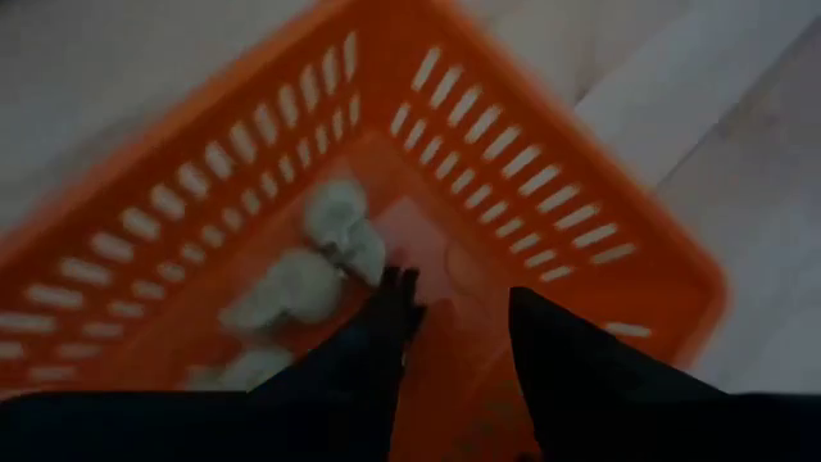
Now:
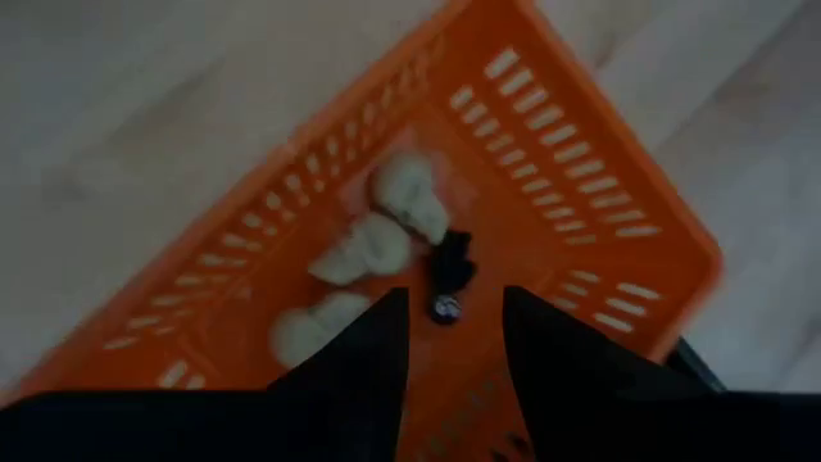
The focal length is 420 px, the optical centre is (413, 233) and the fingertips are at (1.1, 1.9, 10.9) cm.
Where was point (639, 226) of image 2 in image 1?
[615, 252]
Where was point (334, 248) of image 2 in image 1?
[249, 292]
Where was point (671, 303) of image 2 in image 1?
[669, 339]
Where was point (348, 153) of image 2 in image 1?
[264, 181]
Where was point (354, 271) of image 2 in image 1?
[274, 318]
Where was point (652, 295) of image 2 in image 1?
[646, 333]
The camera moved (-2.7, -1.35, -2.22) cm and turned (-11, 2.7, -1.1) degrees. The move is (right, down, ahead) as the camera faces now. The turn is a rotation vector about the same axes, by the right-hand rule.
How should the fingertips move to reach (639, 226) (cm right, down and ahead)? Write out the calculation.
In image 1: (615, 252)
Lens distortion: small
Without the rotation = (615, 252) rotated by (11, -2.7, 1.1) degrees = (593, 175)
Shift in y = 175 - 226 = -51 px
Pixels from centre = 175 - 233 = -58 px
Depth = (focal length * move down - pixels from centre * move ahead) / shift = (420 * (-1.35) - (-58) * (-2.22)) / (-51) = (-567 - 128.76) / (-51) = -695.76 / (-51) = 13.6 cm
Right of the camera = (x - centre x) * depth / focal length = (639 - 413) * 13.6 / 420 = 7.3 cm
Down from the camera = (y - centre y) * depth / focal length = (226 - 233) * 13.6 / 420 = -0.2 cm
Offset = (right, down, depth) - fingertips = (7.3, -0.2, 13.6) - (1.1, 1.9, 10.9) = (6.2, -2.1, 2.7) cm
Is that point where the fingertips would close? no
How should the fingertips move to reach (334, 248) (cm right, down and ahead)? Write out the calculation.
In image 1: (249, 292)
Lens distortion: small
Without the rotation = (249, 292) rotated by (11, -2.7, 1.1) degrees = (227, 208)
Shift in x = 227 - 334 = -107 px
Pixels from centre = 227 - 413 = -186 px
Depth = (focal length * move right - pixels from centre * move ahead) / shift = (420 * (-2.7) - (-186) * (-2.22)) / (-107) = (-1134 - 412.92) / (-107) = -1546.92 / (-107) = 14.5 cm
Right of the camera = (x - centre x) * depth / focal length = (334 - 413) * 14.5 / 420 = -2.7 cm
Down from the camera = (y - centre y) * depth / focal length = (248 - 233) * 14.5 / 420 = 0.5 cm
Offset = (right, down, depth) - fingertips = (-2.7, 0.5, 14.5) - (1.1, 1.9, 10.9) = (-3.8, -1.4, 3.6) cm
Is that point where the fingertips would close? no
